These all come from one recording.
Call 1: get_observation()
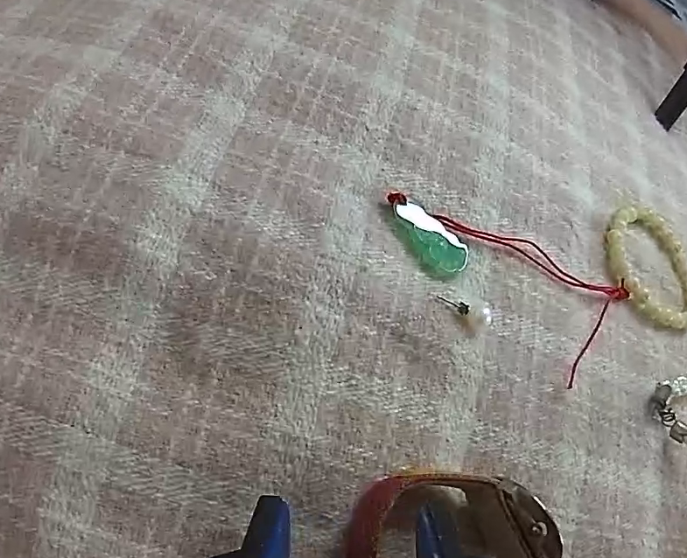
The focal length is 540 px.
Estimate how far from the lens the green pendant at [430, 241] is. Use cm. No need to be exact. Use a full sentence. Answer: The scene depth at the green pendant at [430, 241] is 18 centimeters.
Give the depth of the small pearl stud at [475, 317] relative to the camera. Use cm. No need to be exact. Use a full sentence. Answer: The scene depth at the small pearl stud at [475, 317] is 17 centimeters.
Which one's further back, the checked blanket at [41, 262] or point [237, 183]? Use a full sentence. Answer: In terms of distance to the camera, between the checked blanket at [41, 262] and point [237, 183] the larger belongs to point [237, 183].
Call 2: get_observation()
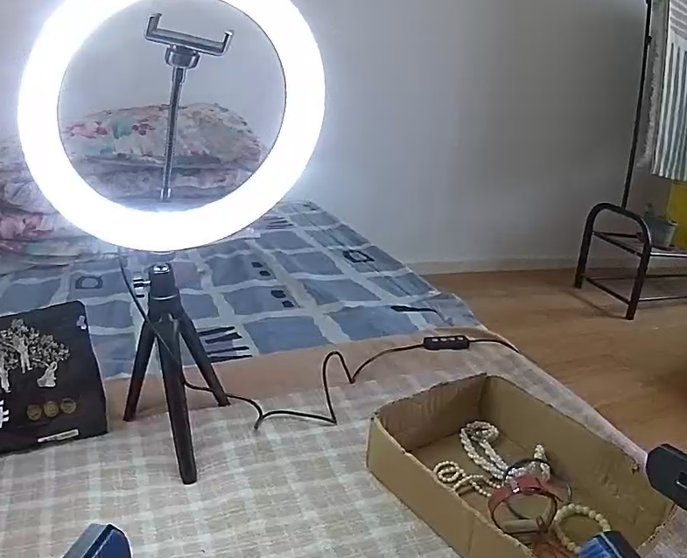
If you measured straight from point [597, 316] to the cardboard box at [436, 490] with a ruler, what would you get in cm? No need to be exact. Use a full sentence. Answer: The cardboard box at [436, 490] lies at a distance from point [597, 316] of about 165 centimeters.
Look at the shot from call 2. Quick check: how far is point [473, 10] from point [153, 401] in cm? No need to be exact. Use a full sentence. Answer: Point [473, 10] and point [153, 401] are 178 centimeters apart.
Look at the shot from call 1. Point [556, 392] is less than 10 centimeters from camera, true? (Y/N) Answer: N.
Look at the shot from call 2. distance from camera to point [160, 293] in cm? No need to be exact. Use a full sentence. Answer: Point [160, 293] has a depth from the camera of 49 centimeters.
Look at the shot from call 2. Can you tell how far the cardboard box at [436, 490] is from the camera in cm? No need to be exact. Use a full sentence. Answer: The cardboard box at [436, 490] is at a depth of 40 centimeters.
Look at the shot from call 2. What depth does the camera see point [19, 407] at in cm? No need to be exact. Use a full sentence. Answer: The camera sees point [19, 407] at a depth of 48 centimeters.
